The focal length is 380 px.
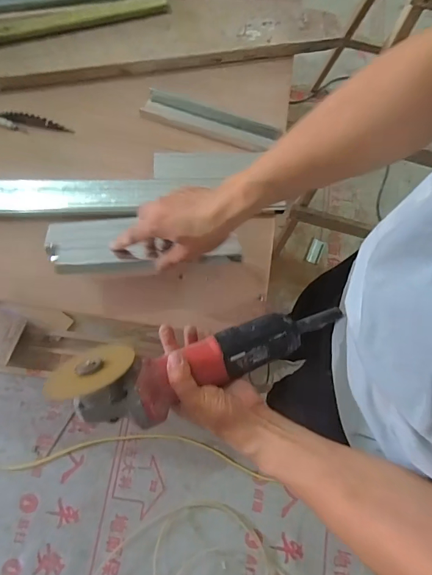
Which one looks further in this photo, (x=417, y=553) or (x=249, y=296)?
(x=249, y=296)

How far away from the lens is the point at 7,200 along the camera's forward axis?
55.7 cm

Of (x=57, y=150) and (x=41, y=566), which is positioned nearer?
(x=57, y=150)

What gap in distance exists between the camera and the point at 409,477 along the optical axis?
0.342 meters

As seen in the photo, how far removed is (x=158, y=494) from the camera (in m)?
1.152

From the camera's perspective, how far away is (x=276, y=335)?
1.437 feet

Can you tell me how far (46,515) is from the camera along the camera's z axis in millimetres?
1129

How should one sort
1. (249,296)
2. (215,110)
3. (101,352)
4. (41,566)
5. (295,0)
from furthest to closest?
(41,566) → (295,0) → (215,110) → (249,296) → (101,352)

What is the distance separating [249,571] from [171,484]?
1.080 feet

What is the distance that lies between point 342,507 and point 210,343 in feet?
0.662

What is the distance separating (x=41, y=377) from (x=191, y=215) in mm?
1016

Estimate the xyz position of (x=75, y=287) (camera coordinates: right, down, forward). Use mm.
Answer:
(-202, 0, 542)

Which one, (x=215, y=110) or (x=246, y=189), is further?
(x=215, y=110)

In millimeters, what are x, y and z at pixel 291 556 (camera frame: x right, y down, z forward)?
(221, 791, 1101)

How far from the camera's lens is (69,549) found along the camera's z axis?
43.75 inches

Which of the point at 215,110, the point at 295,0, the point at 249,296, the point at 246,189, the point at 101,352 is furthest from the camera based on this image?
the point at 295,0

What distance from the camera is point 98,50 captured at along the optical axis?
615mm

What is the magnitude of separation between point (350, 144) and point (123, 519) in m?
1.214

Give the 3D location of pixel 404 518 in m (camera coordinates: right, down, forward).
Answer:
(0.154, 0.189, 0.307)

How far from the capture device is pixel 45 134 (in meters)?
0.597

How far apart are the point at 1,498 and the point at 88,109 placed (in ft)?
3.694

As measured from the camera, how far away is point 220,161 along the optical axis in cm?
59.1

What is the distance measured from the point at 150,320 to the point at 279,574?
3.201ft
